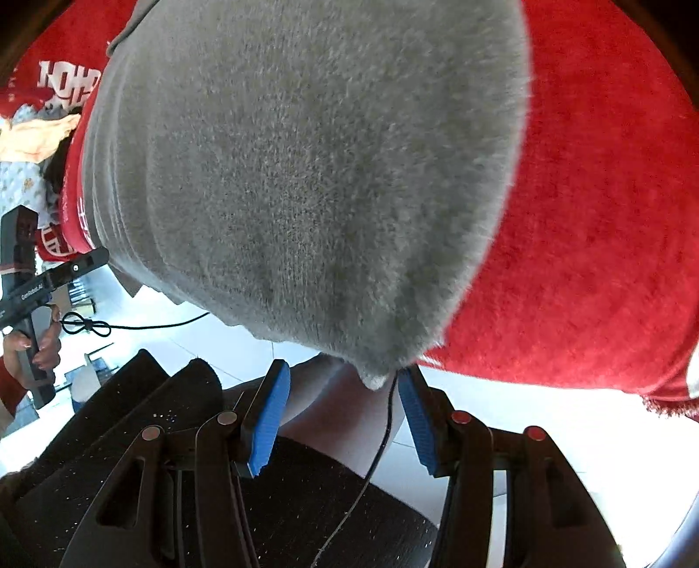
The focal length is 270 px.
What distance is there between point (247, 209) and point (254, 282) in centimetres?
3.3

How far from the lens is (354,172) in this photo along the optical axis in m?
0.067

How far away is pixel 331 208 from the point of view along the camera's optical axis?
0.248 feet

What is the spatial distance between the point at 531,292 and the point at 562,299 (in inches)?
0.50

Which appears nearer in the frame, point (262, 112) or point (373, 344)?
point (262, 112)

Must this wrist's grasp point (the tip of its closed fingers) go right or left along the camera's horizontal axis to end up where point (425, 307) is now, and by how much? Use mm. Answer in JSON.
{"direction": "right", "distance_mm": 24}

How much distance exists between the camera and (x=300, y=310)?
4.12 inches

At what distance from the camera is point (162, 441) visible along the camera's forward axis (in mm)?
61

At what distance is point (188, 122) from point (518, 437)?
16.3 cm

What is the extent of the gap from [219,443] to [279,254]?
0.216ft

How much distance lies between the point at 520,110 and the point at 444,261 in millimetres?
45

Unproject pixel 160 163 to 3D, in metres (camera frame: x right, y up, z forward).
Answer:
(-0.086, 0.062, 0.092)

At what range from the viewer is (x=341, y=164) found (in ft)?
0.219

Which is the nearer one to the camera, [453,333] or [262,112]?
[262,112]

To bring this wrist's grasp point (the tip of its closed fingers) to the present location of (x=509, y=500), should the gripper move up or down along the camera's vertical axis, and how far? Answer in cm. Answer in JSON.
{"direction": "down", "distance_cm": 2.4}

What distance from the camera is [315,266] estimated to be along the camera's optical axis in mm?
90

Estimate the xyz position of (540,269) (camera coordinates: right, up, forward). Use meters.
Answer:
(0.061, 0.009, 0.067)

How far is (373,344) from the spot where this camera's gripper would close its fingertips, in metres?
0.037

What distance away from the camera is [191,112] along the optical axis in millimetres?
73

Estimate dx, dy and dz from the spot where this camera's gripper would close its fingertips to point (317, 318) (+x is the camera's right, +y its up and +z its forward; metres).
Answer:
(-0.011, 0.028, -0.026)

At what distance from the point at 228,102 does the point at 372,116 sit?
51mm

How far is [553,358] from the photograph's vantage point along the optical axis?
0.267 feet

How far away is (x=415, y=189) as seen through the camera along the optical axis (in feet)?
0.204

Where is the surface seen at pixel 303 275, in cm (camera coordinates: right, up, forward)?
(-1.4, 0.8, 9.4)
